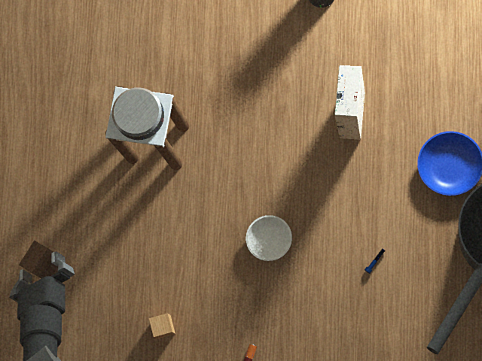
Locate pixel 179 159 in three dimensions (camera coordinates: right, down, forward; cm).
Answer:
(-11.0, -3.7, 266.0)

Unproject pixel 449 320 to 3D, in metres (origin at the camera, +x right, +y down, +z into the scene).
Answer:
(0.346, 0.233, 2.467)

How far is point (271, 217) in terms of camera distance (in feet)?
8.63

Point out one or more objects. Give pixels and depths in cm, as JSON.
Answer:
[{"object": "battery", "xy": [250, 353], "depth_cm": 259.5}, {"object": "box", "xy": [349, 102], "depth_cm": 250.3}]

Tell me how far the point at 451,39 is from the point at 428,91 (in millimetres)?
105

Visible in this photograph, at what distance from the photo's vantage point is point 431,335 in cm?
257.9

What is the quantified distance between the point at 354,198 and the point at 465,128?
23.4 centimetres

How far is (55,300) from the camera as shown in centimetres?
250.4

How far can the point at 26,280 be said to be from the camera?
102.02 inches

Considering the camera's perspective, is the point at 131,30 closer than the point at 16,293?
No

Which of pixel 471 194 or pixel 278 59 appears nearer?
pixel 471 194

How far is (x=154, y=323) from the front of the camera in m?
2.60

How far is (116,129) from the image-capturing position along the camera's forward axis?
2.52 meters

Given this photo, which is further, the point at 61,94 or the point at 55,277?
the point at 61,94

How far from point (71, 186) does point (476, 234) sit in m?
0.73

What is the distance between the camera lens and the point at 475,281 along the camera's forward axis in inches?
98.05

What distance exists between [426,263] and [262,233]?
0.29 metres

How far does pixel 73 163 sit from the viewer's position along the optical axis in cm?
271.7
